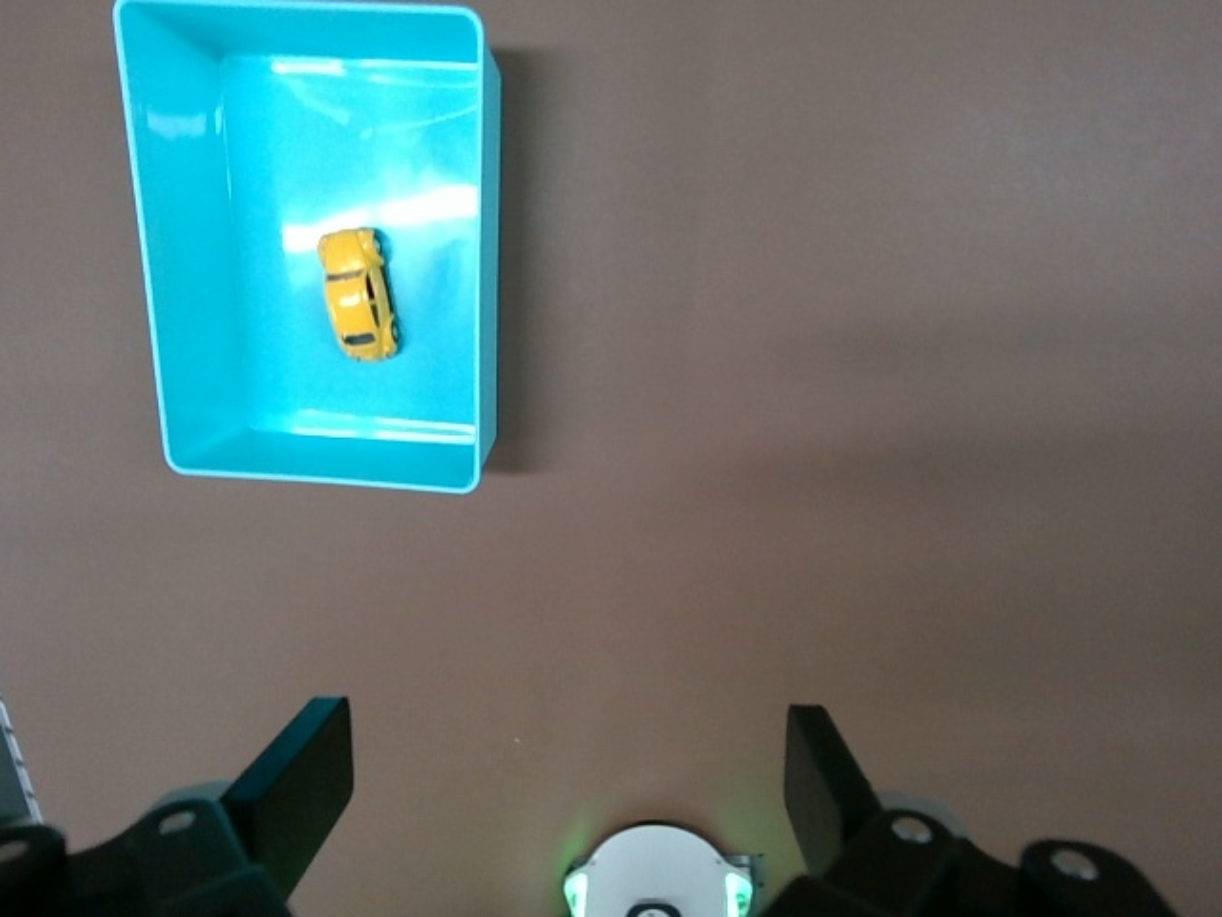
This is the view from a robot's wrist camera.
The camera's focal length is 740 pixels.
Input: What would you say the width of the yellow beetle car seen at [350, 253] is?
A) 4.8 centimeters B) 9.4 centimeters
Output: A) 4.8 centimeters
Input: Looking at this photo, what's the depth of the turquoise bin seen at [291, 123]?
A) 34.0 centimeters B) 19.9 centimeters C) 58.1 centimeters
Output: C) 58.1 centimeters
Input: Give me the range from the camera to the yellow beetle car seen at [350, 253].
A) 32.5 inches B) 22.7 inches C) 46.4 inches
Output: B) 22.7 inches
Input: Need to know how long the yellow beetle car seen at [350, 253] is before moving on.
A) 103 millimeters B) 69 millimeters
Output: A) 103 millimeters
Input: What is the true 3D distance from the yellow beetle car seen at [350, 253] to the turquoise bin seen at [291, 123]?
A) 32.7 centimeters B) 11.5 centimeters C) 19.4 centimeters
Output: B) 11.5 centimeters
